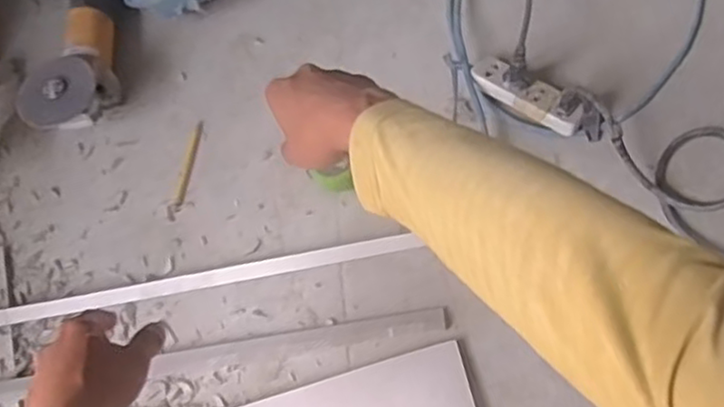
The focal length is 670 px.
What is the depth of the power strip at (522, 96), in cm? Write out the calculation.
Edges: (471, 69), (583, 122)
Actual span ≈ 14.2 cm
Apparent span = √((583 − 471)² + (122 − 69)²) = 124 px
Distance from the camera = focal length × actual span ÷ apparent span = 670 × 14.2 ÷ 124 = 76.7 cm
